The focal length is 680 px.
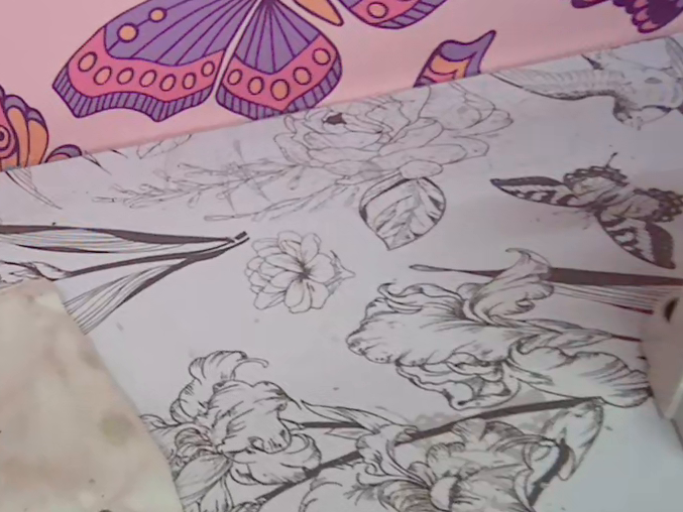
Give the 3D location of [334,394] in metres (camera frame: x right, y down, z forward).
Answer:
(-0.005, 0.060, 0.330)

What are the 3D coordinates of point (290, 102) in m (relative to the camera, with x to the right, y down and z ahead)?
(-0.043, -0.113, 0.562)

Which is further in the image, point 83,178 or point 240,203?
point 83,178

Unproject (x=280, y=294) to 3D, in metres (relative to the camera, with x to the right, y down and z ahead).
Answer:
(-0.033, 0.019, 0.380)

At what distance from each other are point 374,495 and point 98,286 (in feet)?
0.63

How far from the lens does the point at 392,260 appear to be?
40.1 centimetres

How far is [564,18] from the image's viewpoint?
0.59m

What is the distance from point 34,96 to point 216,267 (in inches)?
8.95

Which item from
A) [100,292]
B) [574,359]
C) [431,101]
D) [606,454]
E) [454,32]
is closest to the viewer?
[606,454]

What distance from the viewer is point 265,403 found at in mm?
324

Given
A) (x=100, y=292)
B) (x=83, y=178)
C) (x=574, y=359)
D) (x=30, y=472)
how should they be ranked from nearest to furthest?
(x=30, y=472), (x=574, y=359), (x=100, y=292), (x=83, y=178)

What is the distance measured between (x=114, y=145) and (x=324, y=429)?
1.066ft

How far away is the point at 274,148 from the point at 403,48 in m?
0.13

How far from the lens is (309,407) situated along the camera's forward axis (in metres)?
0.32

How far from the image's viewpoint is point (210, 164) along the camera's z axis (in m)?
0.48

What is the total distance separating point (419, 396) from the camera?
0.33 meters

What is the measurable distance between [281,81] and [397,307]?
24.3cm

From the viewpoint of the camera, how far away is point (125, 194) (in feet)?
1.50

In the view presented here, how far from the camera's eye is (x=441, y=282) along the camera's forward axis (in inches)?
15.29

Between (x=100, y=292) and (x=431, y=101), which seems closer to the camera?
(x=100, y=292)

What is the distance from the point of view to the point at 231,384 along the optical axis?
1.085 feet

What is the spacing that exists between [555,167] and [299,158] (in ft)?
0.47

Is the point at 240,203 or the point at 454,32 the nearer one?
the point at 240,203
